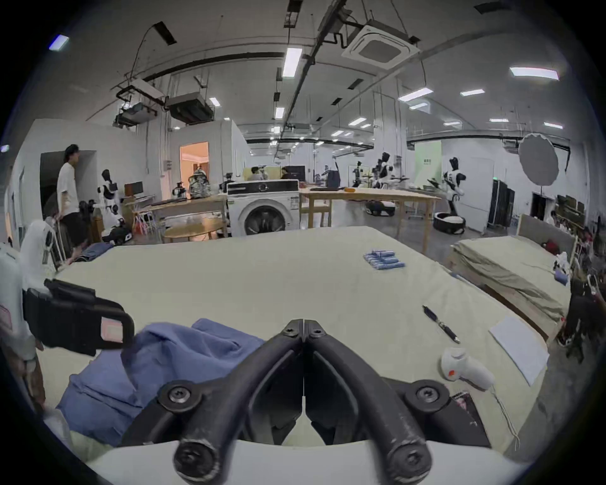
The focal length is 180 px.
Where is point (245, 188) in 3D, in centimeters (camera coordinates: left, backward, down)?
(46.0, -135.8, -43.0)

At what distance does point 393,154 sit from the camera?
5.608 meters

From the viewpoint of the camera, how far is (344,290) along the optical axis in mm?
491

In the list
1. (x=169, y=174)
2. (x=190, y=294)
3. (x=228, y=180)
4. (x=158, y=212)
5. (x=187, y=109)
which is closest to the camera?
(x=190, y=294)

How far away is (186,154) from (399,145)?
801.3 cm

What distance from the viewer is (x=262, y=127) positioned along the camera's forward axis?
7103 millimetres

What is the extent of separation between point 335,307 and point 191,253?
69.1 cm

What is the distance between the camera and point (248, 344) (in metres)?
0.298

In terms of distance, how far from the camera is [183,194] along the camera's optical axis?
3127 mm

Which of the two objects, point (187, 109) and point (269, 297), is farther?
point (187, 109)

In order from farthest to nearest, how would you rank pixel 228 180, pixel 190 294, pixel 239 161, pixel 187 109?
pixel 239 161 > pixel 187 109 > pixel 228 180 > pixel 190 294

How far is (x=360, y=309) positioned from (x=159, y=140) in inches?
274.64

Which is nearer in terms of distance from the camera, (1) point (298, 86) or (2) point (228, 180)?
(2) point (228, 180)

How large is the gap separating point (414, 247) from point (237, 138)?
6982 mm

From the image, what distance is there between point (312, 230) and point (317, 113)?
8.811m

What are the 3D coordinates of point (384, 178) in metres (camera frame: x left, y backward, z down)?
(-1.975, -3.868, -1.540)

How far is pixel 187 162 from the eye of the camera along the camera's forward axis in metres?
5.384

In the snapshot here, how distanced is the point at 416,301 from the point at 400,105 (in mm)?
7821

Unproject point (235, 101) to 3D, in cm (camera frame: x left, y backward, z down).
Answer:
(307.2, -617.7, -642.0)

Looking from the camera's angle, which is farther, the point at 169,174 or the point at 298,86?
the point at 169,174

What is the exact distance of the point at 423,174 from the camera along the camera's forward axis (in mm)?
4071

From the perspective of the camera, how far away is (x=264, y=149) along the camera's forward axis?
24.204 ft

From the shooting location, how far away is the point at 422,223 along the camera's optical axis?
11.940 ft
